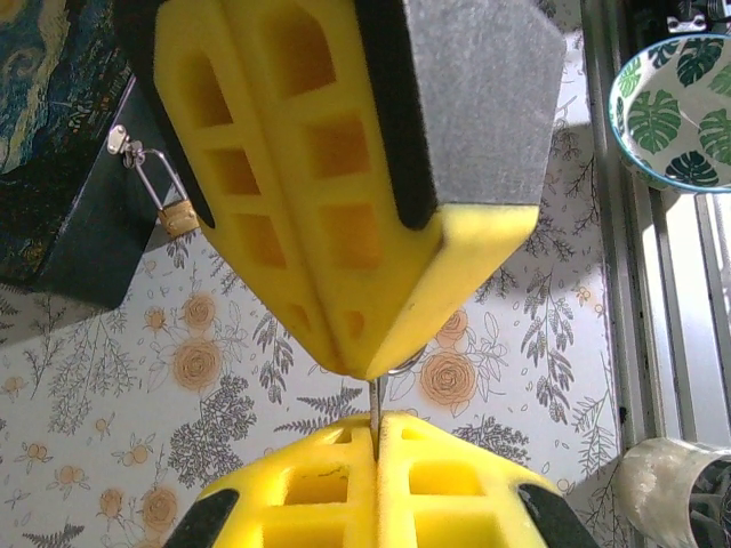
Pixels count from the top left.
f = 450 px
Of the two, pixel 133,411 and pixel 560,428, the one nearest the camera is pixel 560,428.
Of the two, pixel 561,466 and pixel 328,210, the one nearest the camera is pixel 328,210.
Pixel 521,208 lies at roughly 6.7 centimetres from the camera.
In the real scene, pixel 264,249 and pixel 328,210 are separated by 1.9 centimetres, point to point.
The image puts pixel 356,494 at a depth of 6.3 centimetres.
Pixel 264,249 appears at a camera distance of 7.5 centimetres.
